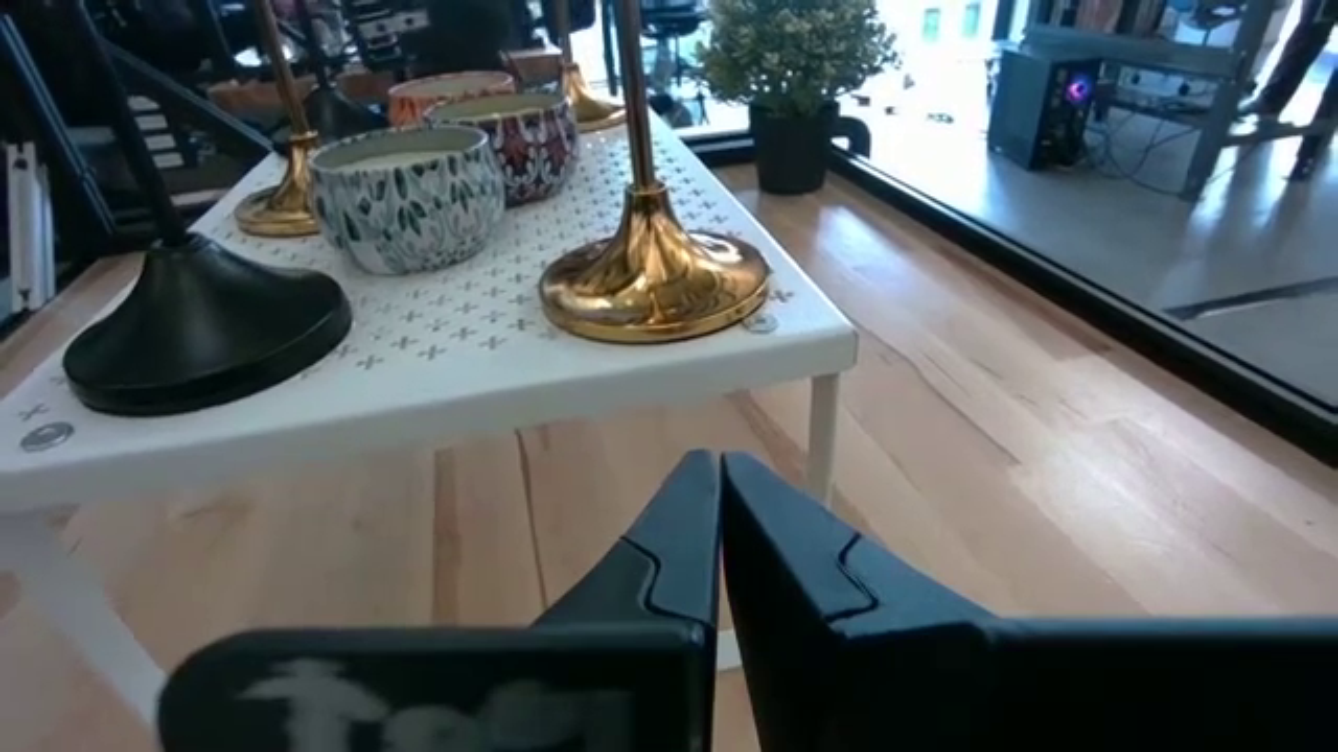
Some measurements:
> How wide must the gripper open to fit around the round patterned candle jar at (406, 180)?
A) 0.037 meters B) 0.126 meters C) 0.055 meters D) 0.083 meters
C
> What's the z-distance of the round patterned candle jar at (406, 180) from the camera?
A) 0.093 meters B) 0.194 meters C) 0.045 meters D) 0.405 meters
B
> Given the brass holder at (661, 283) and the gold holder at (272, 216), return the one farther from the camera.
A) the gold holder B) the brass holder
A
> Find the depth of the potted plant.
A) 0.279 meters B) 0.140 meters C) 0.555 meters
C
